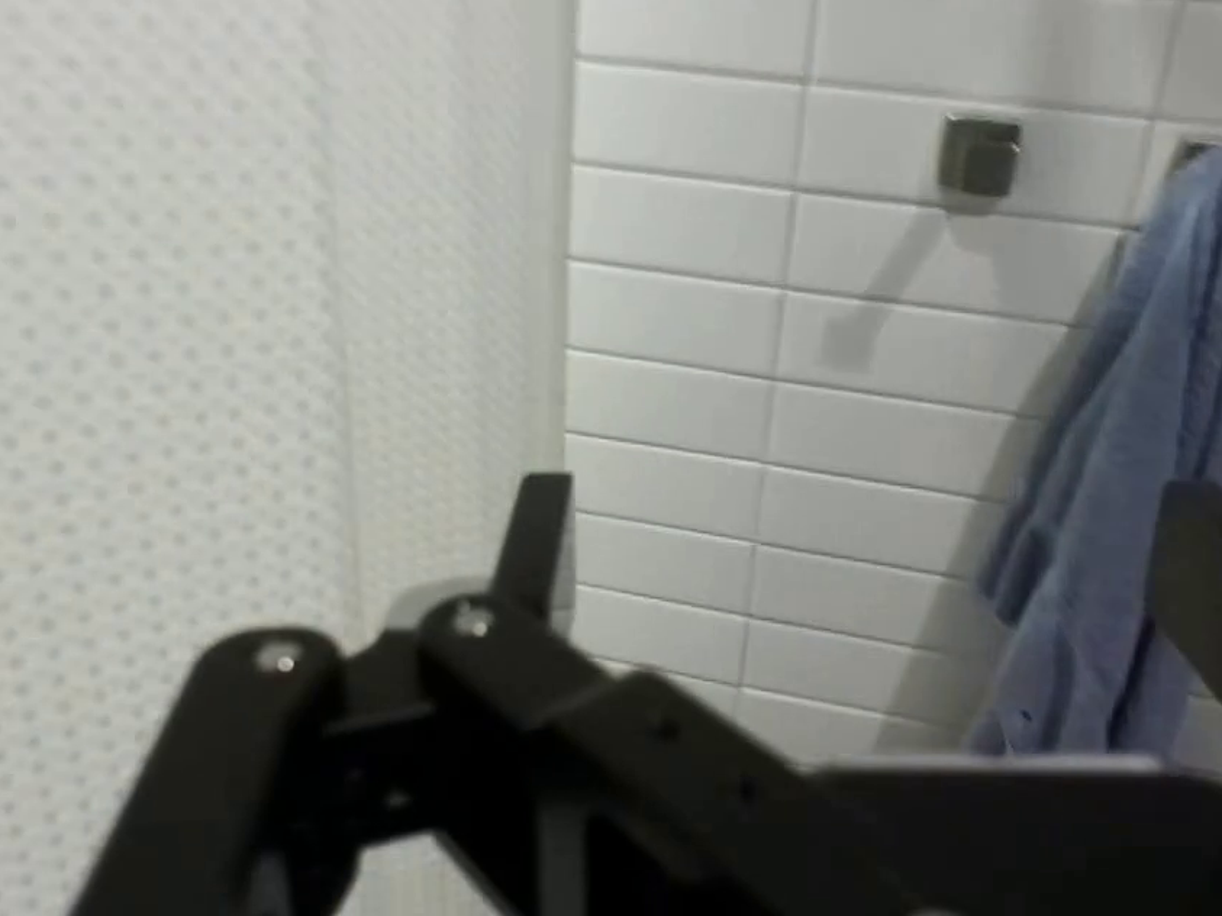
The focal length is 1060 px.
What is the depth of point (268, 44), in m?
0.269
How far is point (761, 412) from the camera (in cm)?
97.8
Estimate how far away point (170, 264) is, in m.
0.268
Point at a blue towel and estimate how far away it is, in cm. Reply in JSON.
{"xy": [1134, 452], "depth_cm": 78.6}
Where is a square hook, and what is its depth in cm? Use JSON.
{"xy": [979, 154], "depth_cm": 83.2}
